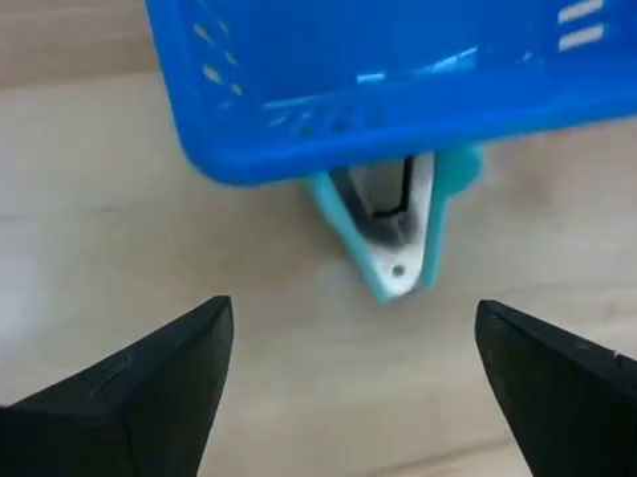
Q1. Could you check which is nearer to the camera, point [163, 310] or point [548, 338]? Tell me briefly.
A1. Between point [163, 310] and point [548, 338], the one closer to the camera is point [548, 338].

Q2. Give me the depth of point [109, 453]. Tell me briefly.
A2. The z-distance from the camera to point [109, 453] is 5.6cm.

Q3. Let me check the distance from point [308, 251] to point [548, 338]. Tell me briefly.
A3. The segment joining point [308, 251] and point [548, 338] has a length of 9.9cm.

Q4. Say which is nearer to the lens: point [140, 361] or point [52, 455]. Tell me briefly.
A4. The nearer to the camera, of point [140, 361] and point [52, 455], is point [52, 455].

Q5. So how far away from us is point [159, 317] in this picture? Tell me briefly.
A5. Point [159, 317] sits 15.8cm from the camera.

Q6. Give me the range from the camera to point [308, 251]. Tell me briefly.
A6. Seen from the camera, point [308, 251] lies at a depth of 16.7cm.

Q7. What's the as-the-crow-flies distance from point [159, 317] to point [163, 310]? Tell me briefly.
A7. The 3D distance between point [159, 317] and point [163, 310] comes to 0.3cm.

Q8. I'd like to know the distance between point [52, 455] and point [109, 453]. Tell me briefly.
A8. The real-world distance between point [52, 455] and point [109, 453] is approximately 1.2cm.

